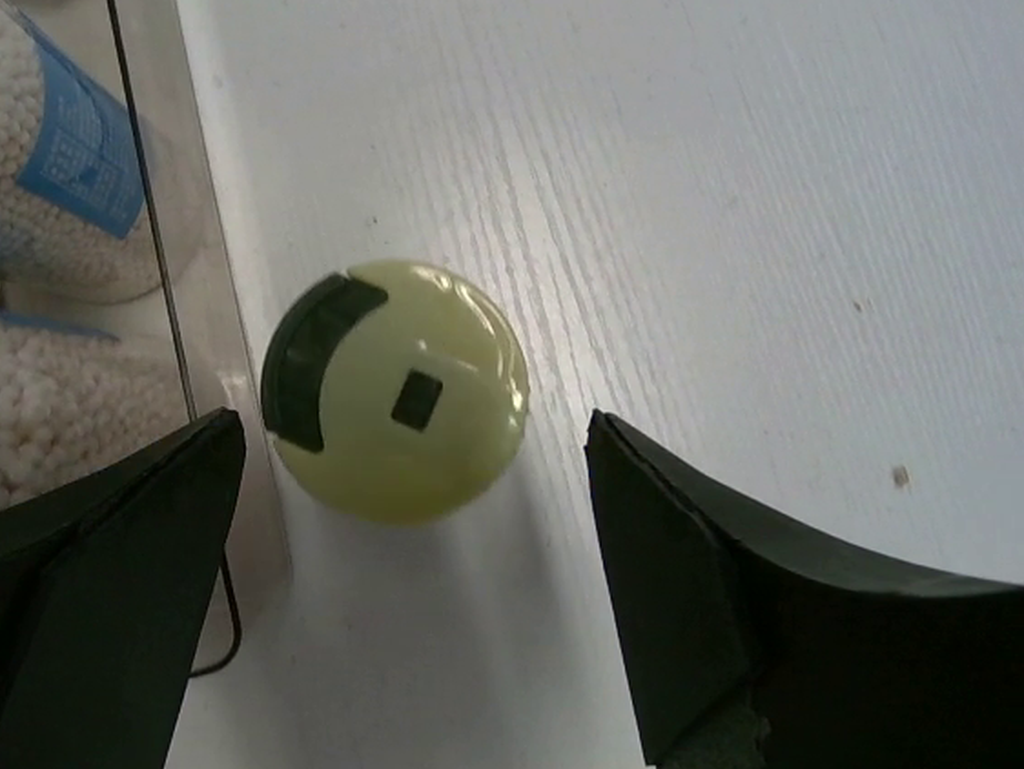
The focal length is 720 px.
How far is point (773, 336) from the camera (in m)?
0.229
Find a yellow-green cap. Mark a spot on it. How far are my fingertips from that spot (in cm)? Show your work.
Where the fingertips would meet: pixel (413, 429), depth ≈ 14.9 cm
Yellow-green cap: pixel (396, 370), depth ≈ 12.3 cm
Forward = object depth - fingertip depth = 12.3 - 14.9 = -2.6 cm
Right of the fingertips ≈ -0.2 cm
Down from the fingertips ≈ -1.3 cm
Total distance = √(forward² + right² + down²) = √((-2.6)² + (-0.2)² + (-1.3)²) = 2.9 cm
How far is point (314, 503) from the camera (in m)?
0.229
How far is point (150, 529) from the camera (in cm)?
10.3
